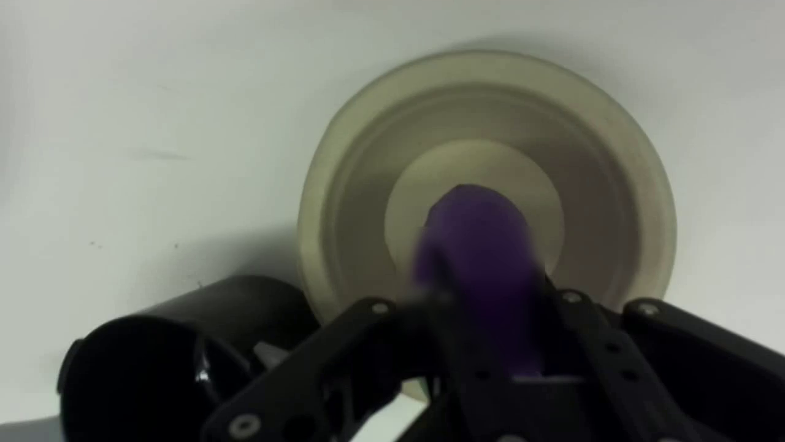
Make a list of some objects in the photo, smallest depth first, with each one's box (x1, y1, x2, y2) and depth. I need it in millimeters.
- beige paper bowl: [298, 51, 676, 321], 198 mm
- black mug: [58, 276, 318, 442], 226 mm

